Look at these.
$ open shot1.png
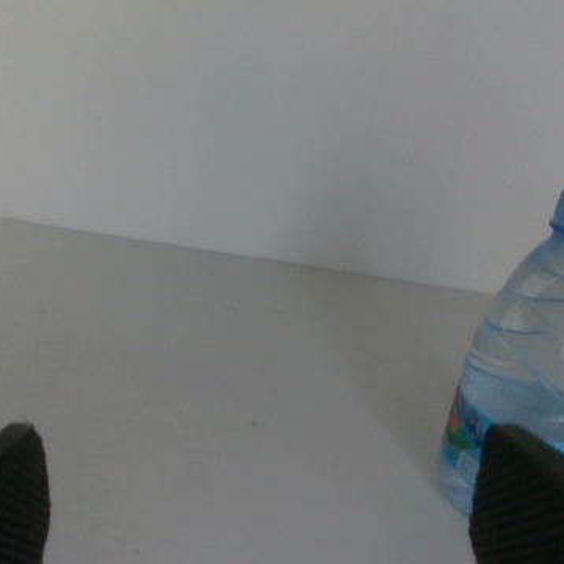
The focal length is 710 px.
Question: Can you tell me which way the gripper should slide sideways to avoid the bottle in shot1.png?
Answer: Left

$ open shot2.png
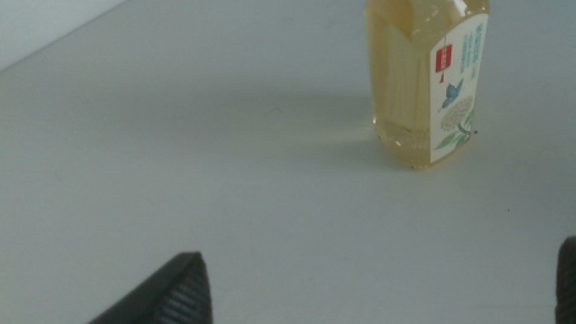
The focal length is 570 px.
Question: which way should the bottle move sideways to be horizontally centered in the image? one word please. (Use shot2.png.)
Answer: Left

